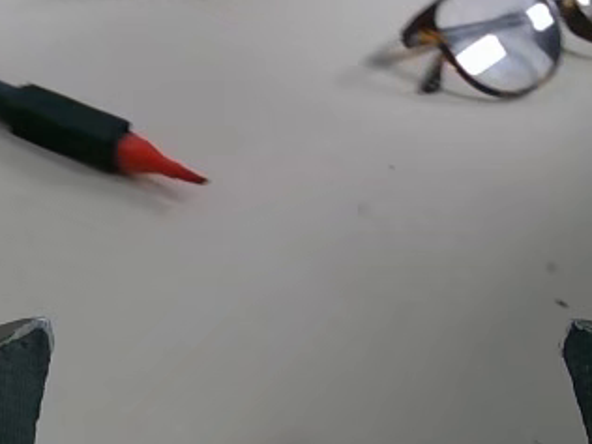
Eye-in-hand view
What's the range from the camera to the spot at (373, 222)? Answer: 20.4 cm
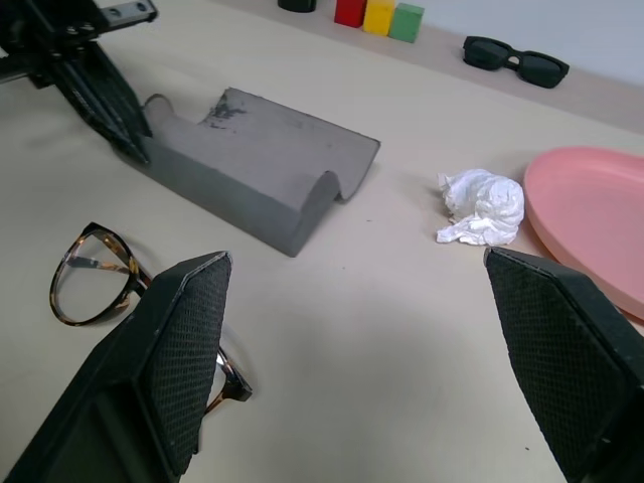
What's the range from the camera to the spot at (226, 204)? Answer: 24.7 cm
